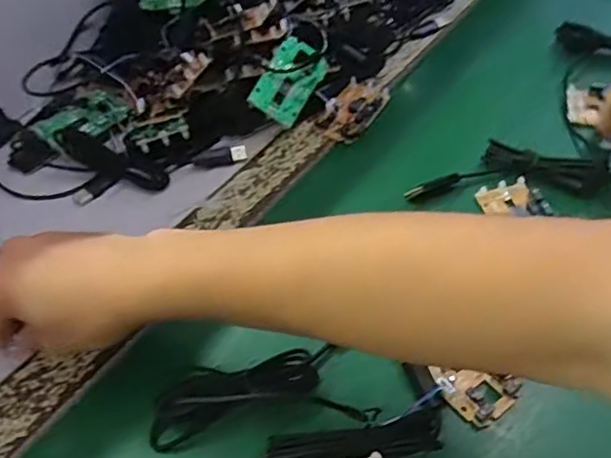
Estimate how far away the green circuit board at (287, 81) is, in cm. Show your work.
Opposite edges: (311, 46), (265, 115)
True size ≈ 7.4 cm
Size in pixels = √((311 − 265)² + (115 − 46)²) = 83 px
Focal length ≈ 590 px
Distance = focal length × true size ÷ size in pixels = 590 × 7.4 ÷ 83 = 52.6 cm
